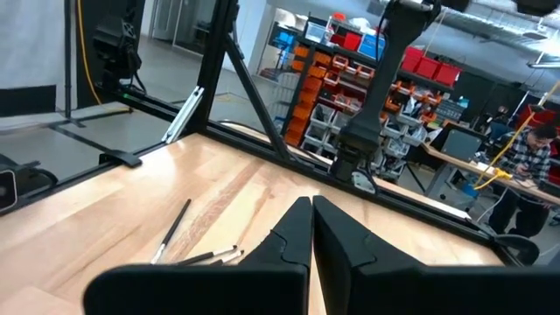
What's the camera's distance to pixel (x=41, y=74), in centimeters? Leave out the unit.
207.7
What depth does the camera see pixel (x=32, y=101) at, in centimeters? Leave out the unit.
209.0
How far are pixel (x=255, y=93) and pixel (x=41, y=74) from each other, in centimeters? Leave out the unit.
230.0
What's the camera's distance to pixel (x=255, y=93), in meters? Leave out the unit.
0.620
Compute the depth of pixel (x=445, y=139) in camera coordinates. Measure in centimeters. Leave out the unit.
203.1
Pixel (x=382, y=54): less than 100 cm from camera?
Yes
